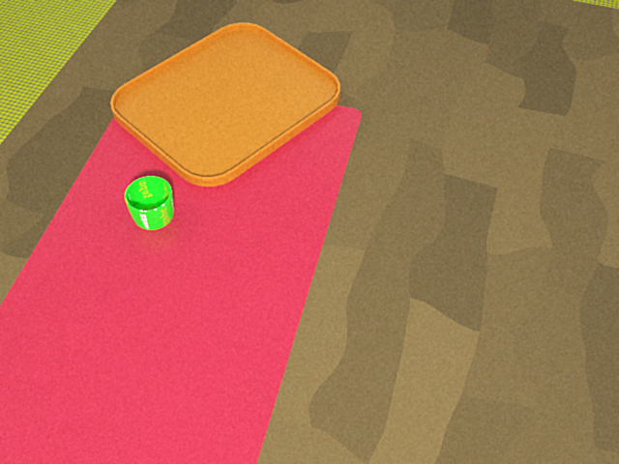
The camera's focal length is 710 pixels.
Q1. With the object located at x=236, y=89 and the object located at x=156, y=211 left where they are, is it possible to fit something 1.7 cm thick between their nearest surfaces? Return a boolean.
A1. True

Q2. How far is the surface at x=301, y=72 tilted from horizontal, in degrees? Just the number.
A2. 0

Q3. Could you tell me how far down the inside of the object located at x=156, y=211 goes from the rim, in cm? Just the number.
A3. 2.2

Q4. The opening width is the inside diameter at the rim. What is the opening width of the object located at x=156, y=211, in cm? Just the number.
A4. 3.4

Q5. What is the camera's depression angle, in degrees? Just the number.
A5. 53

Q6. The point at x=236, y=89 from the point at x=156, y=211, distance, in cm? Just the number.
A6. 17.2

